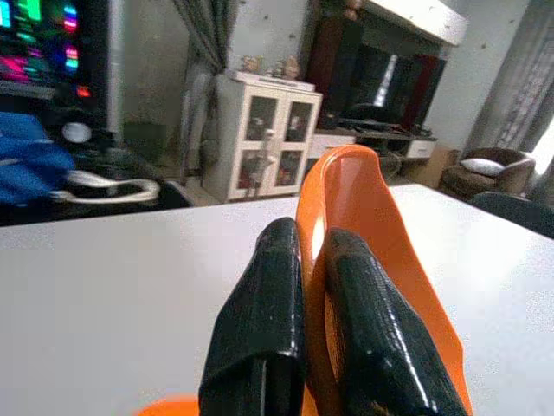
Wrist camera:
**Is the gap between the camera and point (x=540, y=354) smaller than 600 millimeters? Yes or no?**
yes

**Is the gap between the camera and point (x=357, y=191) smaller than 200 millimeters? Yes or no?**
yes

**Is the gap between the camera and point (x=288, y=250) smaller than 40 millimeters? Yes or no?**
no

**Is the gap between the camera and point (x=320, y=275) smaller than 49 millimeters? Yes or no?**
no

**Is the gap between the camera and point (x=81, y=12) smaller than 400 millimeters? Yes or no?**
no

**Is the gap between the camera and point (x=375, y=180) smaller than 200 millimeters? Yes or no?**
yes

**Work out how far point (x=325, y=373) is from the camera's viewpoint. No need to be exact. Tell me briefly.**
It's about 70 millimeters away.

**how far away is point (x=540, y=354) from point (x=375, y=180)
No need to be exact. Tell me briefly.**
Straight line: 454 millimeters.

